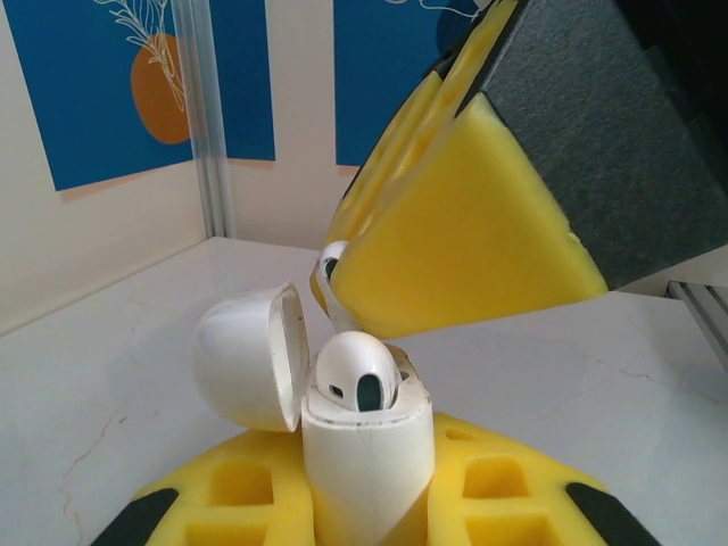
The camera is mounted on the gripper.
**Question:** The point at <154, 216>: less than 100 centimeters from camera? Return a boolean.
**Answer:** True

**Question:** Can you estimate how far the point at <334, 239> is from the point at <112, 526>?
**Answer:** 6.4 centimeters

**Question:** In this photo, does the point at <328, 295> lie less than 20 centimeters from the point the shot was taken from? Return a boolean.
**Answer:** True

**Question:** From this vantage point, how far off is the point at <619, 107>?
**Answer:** 6.8 centimeters

